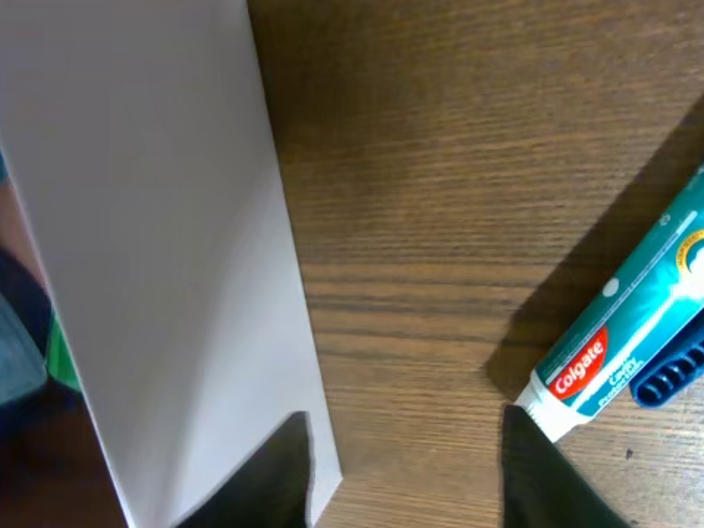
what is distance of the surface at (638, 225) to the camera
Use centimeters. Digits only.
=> 13.5
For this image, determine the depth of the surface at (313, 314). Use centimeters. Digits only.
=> 18.5
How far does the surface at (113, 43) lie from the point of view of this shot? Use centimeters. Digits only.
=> 10.9
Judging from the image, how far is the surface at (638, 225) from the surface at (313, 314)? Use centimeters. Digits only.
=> 11.6
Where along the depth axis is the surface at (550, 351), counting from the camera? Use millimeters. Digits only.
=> 142
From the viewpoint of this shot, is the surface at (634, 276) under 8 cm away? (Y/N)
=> N
